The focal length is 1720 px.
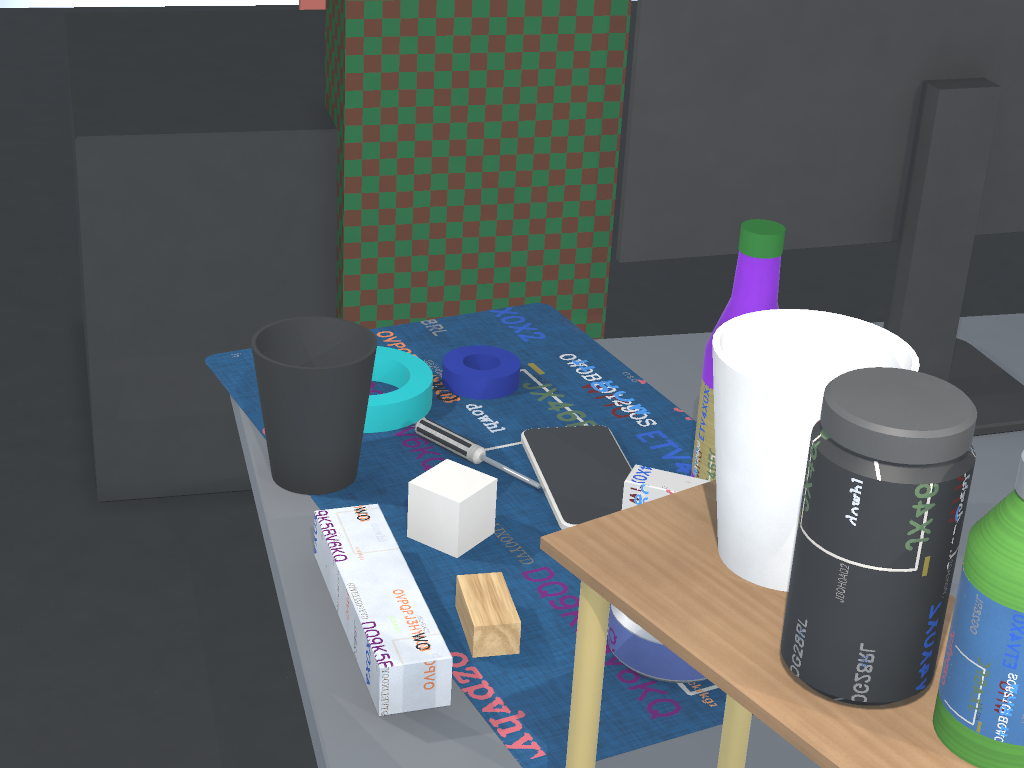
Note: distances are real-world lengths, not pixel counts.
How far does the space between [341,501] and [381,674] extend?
0.855 feet

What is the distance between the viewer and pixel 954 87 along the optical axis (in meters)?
1.330

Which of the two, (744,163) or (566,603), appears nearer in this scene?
(566,603)

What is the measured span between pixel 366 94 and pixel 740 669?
1883 millimetres

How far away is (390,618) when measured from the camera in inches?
42.21

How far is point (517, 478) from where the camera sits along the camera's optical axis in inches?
51.73

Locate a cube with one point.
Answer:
(451, 508)

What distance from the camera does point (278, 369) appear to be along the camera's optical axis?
48.08 inches

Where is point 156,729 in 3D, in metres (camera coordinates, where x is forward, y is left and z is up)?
(2.242, 0.462, -0.449)

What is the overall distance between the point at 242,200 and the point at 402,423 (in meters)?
1.279

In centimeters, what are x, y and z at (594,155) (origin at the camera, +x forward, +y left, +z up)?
(261.9, -12.5, 34.7)

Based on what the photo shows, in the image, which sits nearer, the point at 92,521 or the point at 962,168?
the point at 962,168

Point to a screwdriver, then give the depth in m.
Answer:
[462,447], 1.330 m

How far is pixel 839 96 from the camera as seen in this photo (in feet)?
4.356

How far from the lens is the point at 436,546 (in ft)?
3.988

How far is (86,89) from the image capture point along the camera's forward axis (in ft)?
8.796

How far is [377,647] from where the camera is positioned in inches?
41.09

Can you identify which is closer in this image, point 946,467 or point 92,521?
point 946,467

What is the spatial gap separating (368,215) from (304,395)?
1370mm
